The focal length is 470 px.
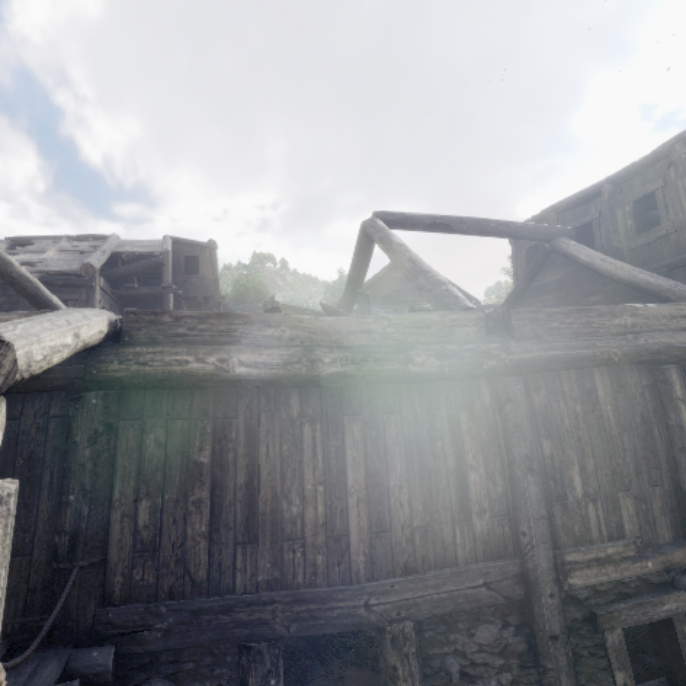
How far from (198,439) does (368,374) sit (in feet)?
6.51

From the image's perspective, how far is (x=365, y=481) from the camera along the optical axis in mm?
5349

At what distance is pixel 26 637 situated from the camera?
441 cm

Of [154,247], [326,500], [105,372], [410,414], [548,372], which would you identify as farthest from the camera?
[154,247]

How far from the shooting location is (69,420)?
466 centimetres

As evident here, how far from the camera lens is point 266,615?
16.0 ft

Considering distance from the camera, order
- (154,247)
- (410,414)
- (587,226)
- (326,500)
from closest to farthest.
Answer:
(326,500)
(410,414)
(587,226)
(154,247)

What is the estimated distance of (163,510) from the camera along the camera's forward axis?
4807 mm

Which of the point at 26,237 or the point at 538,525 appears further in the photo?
the point at 26,237

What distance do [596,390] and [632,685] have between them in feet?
10.7

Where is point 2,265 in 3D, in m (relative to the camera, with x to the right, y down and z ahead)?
(-7.19, -1.66, 9.55)

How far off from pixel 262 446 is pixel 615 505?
173 inches

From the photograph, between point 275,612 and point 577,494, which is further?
point 577,494

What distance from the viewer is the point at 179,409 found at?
4.99 meters

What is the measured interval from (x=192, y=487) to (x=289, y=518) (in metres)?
1.07

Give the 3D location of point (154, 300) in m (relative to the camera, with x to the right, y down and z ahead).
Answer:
(-9.09, -2.12, 22.13)

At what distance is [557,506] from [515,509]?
1.90 feet

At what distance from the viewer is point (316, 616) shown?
4984mm

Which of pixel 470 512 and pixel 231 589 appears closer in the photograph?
pixel 231 589

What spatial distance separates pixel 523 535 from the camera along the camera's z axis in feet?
18.3

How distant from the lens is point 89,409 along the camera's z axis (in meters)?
4.64

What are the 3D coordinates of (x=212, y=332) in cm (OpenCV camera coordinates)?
(-146, -14, 516)

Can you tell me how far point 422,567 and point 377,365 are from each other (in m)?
2.24
